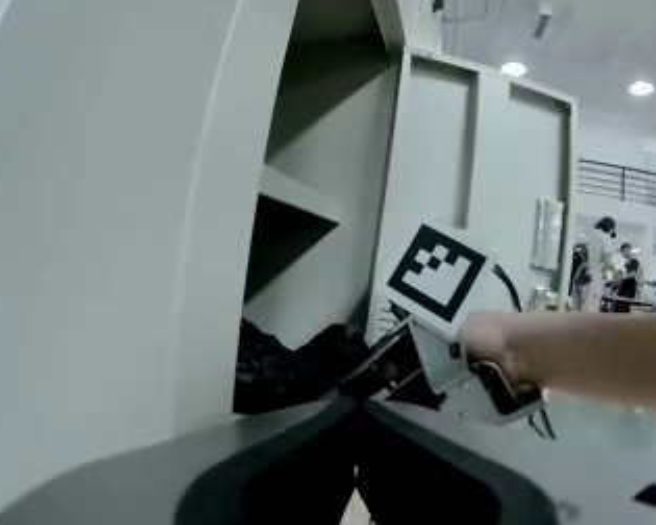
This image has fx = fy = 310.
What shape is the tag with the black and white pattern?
The tag is square.

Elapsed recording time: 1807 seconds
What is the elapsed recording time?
The elapsed recording time is 1807 seconds.

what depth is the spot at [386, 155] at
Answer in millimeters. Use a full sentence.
The estimated depth of the spot at [386, 155] from the camera is 354 mm.

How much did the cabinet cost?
Can't tell from the photo.

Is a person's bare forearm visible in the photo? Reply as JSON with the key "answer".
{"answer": "yes"}

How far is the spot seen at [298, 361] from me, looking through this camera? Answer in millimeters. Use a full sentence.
In camera coordinates, the spot seen at [298, 361] has a depth of 272 mm.

